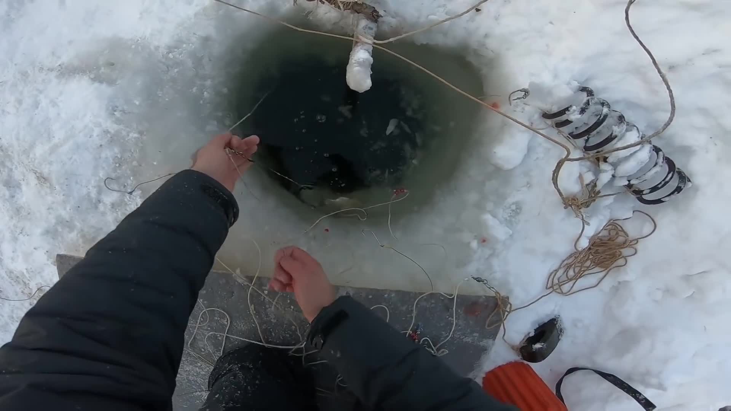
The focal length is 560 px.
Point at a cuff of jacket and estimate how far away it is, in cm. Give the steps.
Location: (207, 189)
Endpoints: (174, 176), (238, 209)
Span in the image = sqrt((238 - 174)^2 + (209 - 176)^2) = 72 px
Real span ≈ 13.2 cm
Depth = focal length * real span / span in the image = 560 * 13.2 / 72 = 102.7 cm
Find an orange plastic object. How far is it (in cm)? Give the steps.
Location: (521, 388)
Endpoints: (485, 373), (566, 410)
Span in the image = sqrt((566 - 485)^2 + (410 - 373)^2) = 89 px
Real span ≈ 19.2 cm
Depth = focal length * real span / span in the image = 560 * 19.2 / 89 = 120.8 cm
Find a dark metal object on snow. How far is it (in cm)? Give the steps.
Location: (615, 132)
Endpoints: (568, 106), (679, 192)
Span in the image = sqrt((679 - 568)^2 + (192 - 106)^2) = 140 px
Real span ≈ 28.6 cm
Depth = focal length * real span / span in the image = 560 * 28.6 / 140 = 114.4 cm
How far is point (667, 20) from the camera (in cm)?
113.7
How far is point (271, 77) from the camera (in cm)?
122.8
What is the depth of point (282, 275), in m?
1.113
